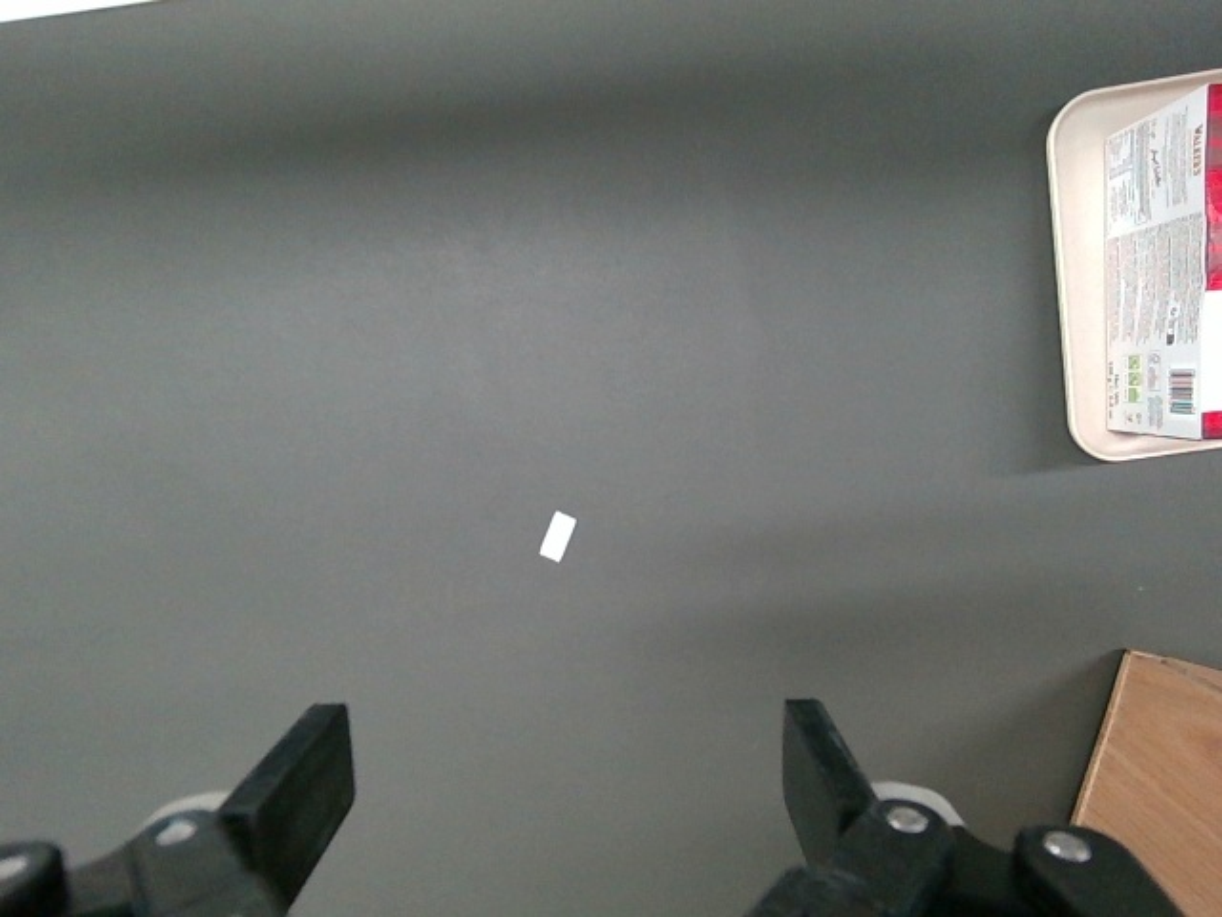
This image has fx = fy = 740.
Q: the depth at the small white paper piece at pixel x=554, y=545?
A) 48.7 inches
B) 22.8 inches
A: B
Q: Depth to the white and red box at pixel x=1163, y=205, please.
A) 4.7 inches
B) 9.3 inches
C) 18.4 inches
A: C
